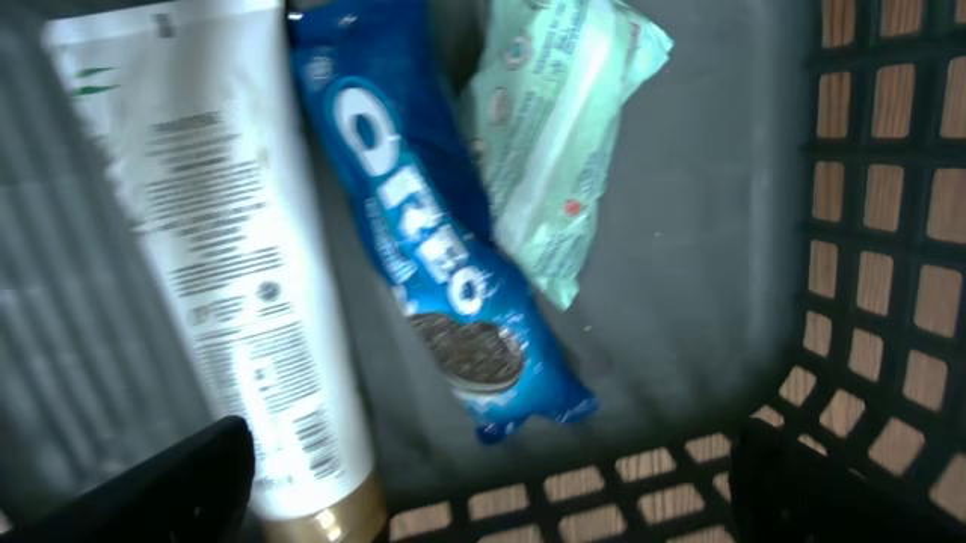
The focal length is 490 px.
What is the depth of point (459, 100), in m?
0.180
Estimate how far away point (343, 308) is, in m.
0.214
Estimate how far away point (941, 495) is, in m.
0.177
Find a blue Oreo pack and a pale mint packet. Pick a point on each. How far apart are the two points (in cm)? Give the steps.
Blue Oreo pack: at (364, 62), depth ~ 15.6 cm
Pale mint packet: at (575, 52), depth ~ 16.3 cm
Gap across the image ~ 6.9 cm
Depth gap = 16.3 - 15.6 = 0.7 cm
Distance = sqrt(gap across the image**2 + depth gap**2) = sqrt(6.9**2 + 0.7**2) = 6.9 cm
